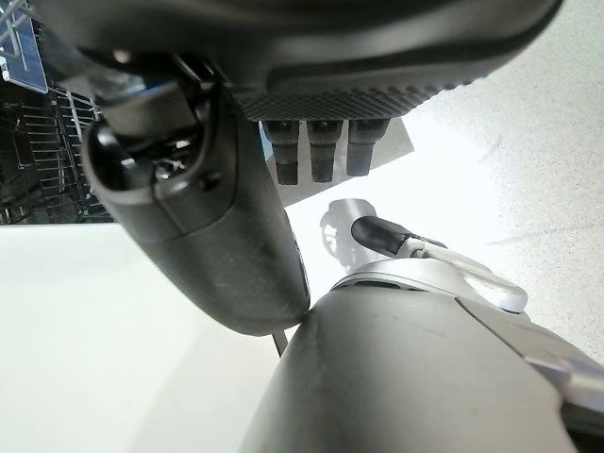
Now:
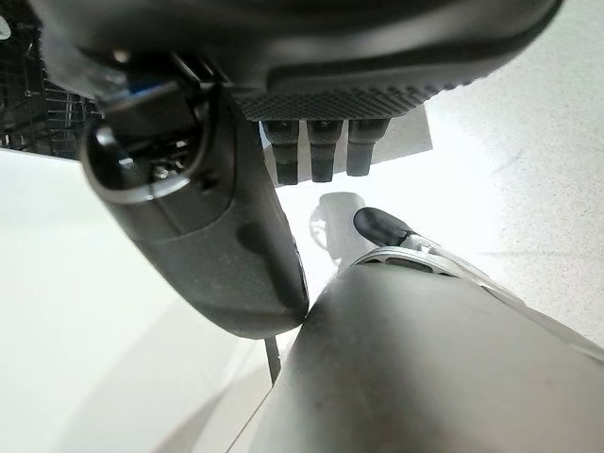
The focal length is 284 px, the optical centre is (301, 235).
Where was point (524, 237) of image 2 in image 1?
[522, 220]
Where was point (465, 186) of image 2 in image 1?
[453, 180]
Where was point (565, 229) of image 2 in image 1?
[562, 205]
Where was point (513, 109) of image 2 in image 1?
[485, 100]
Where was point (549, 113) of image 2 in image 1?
[520, 97]
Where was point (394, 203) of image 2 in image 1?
[388, 208]
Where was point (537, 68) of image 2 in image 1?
hidden
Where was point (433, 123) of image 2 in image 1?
[410, 126]
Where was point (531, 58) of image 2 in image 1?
hidden
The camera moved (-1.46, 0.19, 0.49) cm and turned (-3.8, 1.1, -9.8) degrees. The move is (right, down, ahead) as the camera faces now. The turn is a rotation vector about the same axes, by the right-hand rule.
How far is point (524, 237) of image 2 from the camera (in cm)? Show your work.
Same point in image 1: (522, 220)
Lens distortion: small
Without the rotation = (522, 220) rotated by (3.8, -1.1, 9.8) degrees = (515, 238)
Disparity in x = 515 - 524 = -9 px, too small to triangulate
Depth by eye ≈ 56.4 cm
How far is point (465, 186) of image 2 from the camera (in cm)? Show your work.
Same point in image 1: (453, 180)
Lens distortion: small
Without the rotation = (453, 180) rotated by (3.8, -1.1, 9.8) degrees = (457, 187)
Disparity in x = 457 - 465 = -8 px, too small to triangulate
Depth by eye ≈ 58.6 cm
